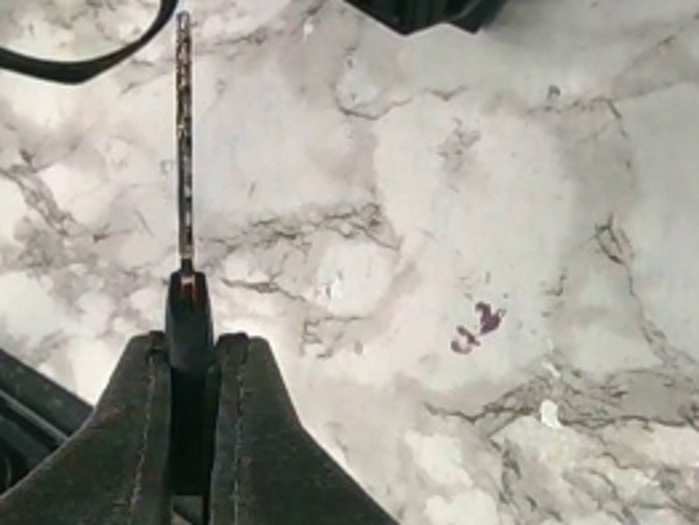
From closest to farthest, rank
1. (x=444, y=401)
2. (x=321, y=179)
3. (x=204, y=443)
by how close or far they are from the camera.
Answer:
(x=204, y=443), (x=444, y=401), (x=321, y=179)

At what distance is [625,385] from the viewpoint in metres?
0.284

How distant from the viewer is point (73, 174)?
1.621ft

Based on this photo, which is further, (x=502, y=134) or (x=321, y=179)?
(x=321, y=179)

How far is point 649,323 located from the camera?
11.00 inches

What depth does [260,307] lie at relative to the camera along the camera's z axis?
39.0 centimetres

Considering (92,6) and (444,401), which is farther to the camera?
(92,6)

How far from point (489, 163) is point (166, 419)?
22.5 centimetres

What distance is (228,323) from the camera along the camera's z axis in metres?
0.404

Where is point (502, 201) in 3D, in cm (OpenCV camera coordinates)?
(4.5, -1.8, 31.5)

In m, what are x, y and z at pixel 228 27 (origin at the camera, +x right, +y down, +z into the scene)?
(-0.049, -0.094, 0.414)

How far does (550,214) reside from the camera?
0.302 metres

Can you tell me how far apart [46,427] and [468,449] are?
0.262 meters

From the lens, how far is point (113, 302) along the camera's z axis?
0.462 meters

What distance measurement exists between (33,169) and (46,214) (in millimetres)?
29

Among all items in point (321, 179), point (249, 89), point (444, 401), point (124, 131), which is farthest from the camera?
point (124, 131)

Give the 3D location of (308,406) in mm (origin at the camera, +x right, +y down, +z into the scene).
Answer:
(-15, 50, 369)

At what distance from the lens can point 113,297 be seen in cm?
46.2

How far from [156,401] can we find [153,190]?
340mm

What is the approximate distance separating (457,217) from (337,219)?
0.053 metres

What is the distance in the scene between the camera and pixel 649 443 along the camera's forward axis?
278 millimetres

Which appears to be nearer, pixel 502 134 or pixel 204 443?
pixel 204 443

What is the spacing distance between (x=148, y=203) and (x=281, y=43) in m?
0.101
